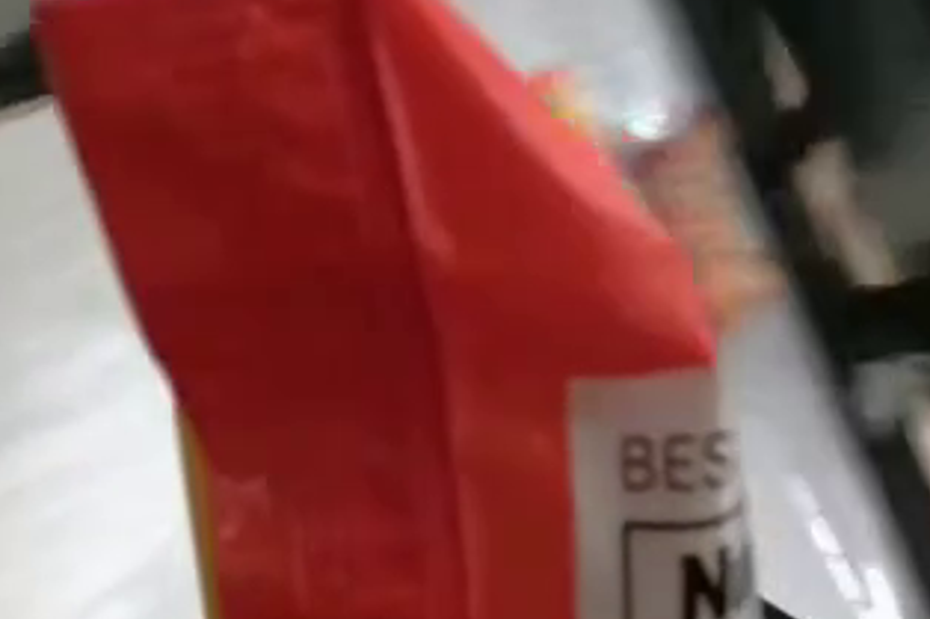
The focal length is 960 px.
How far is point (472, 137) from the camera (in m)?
0.058
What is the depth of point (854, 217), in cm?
74.9
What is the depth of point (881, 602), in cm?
70.7
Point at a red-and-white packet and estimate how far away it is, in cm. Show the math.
Position in the image: (422, 422)
Endpoints: (194, 507), (718, 380)
Size in the image = √((718 − 194)² + (507 − 380)²) = 539 px
Real size ≈ 3.3 cm
Distance = focal length × real size / size in the image = 960 × 3.3 / 539 = 5.9 cm
